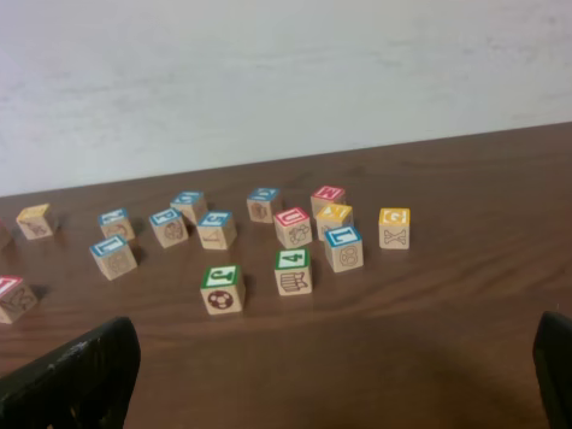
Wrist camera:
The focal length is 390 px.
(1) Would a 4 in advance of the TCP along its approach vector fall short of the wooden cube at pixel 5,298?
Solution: yes
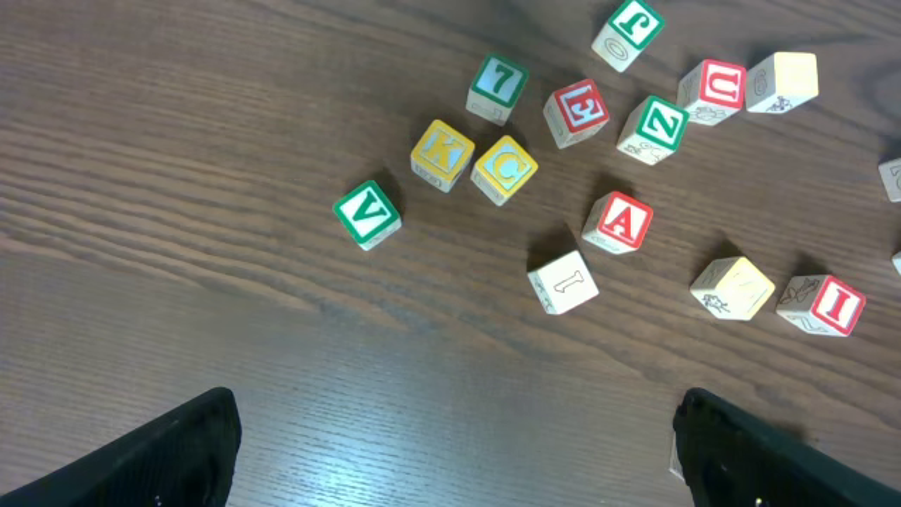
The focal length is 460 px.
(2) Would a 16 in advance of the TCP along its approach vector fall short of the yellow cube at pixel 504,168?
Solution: no
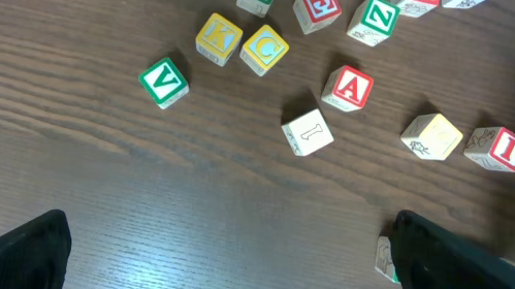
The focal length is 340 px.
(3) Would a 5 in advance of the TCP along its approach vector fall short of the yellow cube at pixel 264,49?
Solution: yes
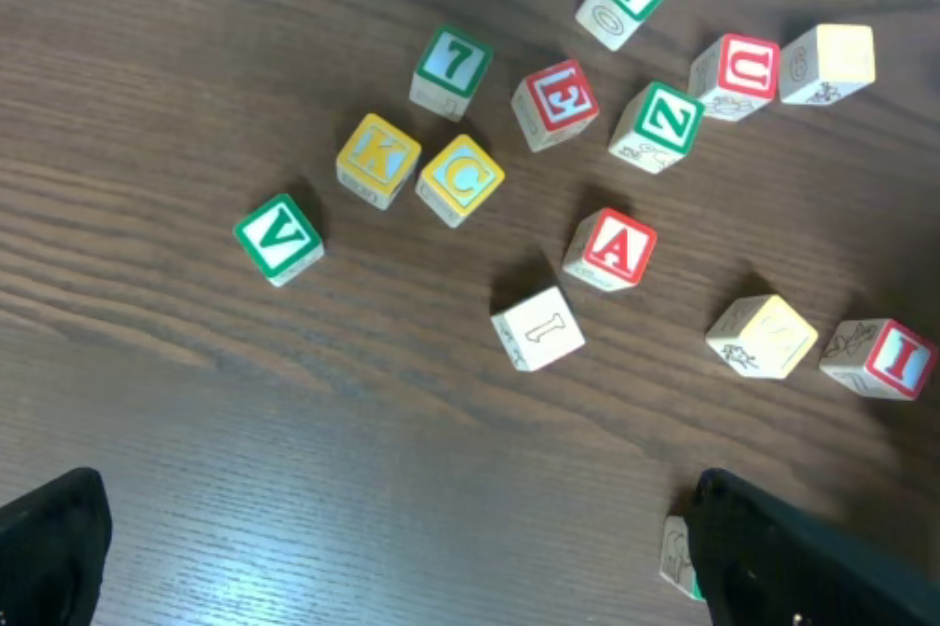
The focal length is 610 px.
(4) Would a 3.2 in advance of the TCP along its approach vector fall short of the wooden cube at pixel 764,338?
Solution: yes
